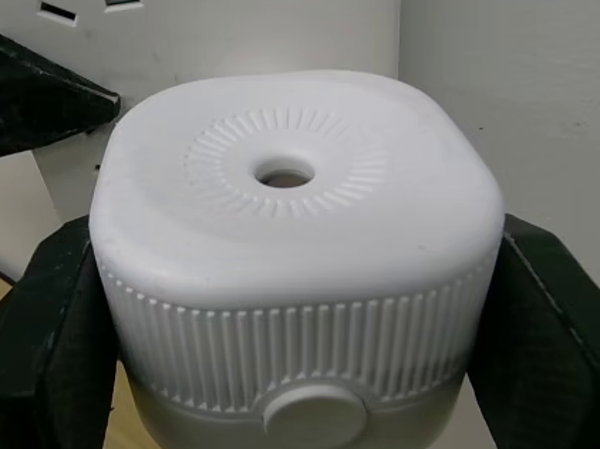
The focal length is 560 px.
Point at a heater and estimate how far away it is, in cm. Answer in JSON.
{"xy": [292, 249], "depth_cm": 6.5}
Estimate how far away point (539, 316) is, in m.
0.068
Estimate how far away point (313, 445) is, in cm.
7.3
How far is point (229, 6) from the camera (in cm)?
11.0
